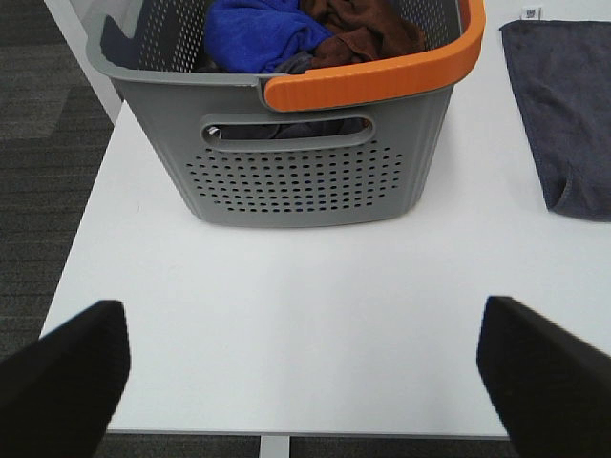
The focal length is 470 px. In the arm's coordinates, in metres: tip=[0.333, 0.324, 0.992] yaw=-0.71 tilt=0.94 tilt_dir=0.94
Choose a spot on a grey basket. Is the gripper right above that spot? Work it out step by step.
Grey basket: pixel (305, 161)
Where the gripper would land: (334, 448)
Offset right in the picture ≈ -0.012 m
Offset up in the picture ≈ 0.180 m
Picture right, in the arm's axes = (cos(yaw), sin(yaw)) = (cos(-0.71), sin(-0.71)) = (0.758, -0.652)
Picture up, in the arm's axes = (-sin(yaw), cos(yaw)) = (0.652, 0.758)
Move = offset right × picture right + offset up × picture up = -0.012 × (0.758, -0.652) + 0.180 × (0.652, 0.758) = (0.108, 0.144) m
Target = tip + move = (0.333, 0.324) + (0.108, 0.144) = (0.441, 0.468) m
Distance to move = √(0.108² + 0.144²) = 0.180 m
Lined up (within 0.02 m)? 0.180 ≥ 0.02, so no
